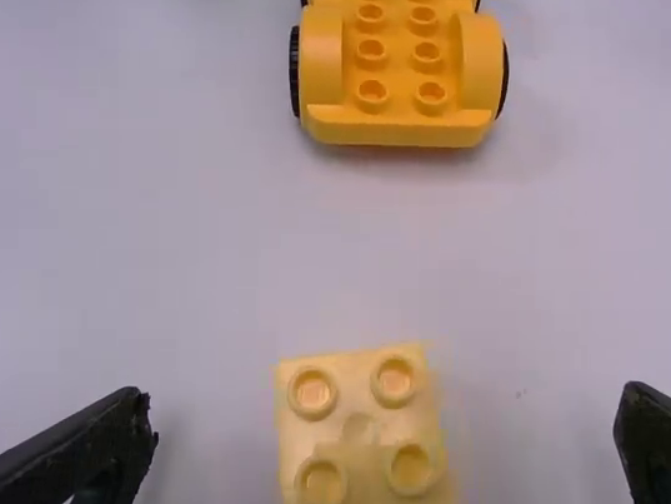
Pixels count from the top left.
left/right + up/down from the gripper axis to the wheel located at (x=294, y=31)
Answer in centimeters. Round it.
Move the gripper 2 centimeters left and 6 centimeters up.
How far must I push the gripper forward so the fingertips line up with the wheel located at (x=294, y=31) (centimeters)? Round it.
Around 7 centimeters to go.
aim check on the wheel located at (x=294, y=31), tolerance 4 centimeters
no
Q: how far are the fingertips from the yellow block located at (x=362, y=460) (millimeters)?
9 millimeters from the fingertips.
